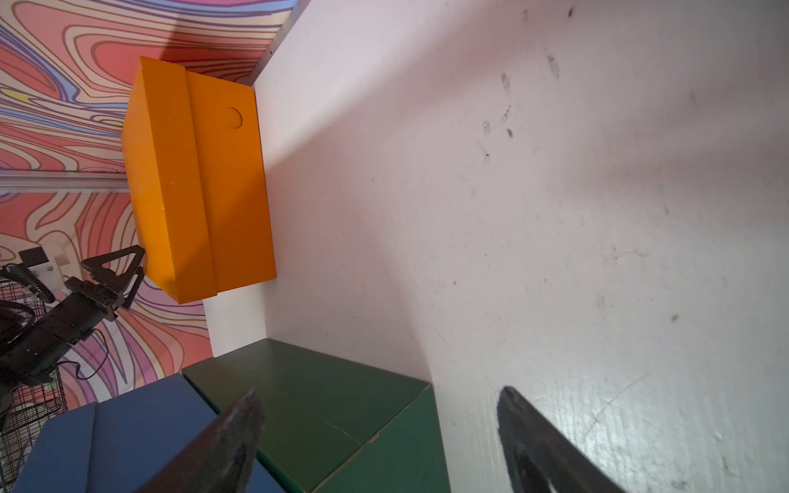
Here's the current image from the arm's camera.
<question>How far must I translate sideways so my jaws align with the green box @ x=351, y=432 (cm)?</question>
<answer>2.2 cm to the left.</answer>
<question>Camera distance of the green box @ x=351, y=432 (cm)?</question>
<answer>17.9 cm.</answer>
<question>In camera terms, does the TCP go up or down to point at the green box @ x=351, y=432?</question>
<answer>Down.</answer>
